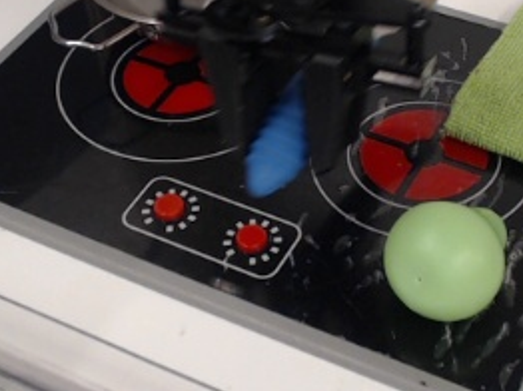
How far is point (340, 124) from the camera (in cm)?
41.0
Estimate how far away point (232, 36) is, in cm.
41.3
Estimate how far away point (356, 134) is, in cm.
43.9
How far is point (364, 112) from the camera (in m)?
0.432
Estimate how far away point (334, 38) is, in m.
0.401
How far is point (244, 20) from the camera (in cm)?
42.2
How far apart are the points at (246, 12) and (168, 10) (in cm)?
2.9
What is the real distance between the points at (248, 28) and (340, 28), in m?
0.035
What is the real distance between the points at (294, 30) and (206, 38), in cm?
3.0
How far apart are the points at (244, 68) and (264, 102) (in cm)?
2.5
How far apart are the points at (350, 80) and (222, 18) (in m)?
0.051
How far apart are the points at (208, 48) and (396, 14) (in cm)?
6.9
